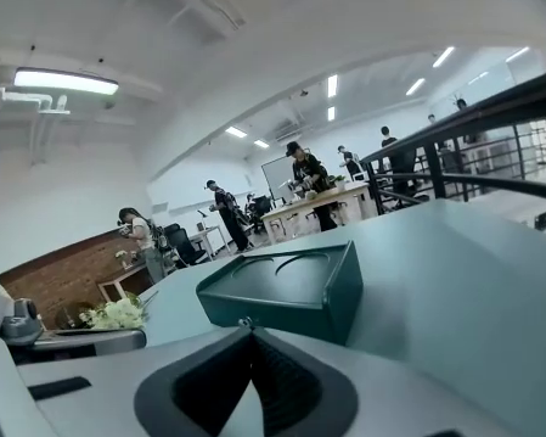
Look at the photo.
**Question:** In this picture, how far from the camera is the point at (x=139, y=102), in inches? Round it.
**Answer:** 95 inches

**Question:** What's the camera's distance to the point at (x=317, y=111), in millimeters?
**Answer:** 5406 millimeters

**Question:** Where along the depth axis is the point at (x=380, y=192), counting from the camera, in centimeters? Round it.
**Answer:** 191 centimeters

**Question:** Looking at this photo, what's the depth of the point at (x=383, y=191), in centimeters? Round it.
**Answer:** 180 centimeters

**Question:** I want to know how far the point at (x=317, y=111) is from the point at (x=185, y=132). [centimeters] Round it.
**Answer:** 439 centimeters

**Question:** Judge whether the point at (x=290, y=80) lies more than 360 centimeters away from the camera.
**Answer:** no

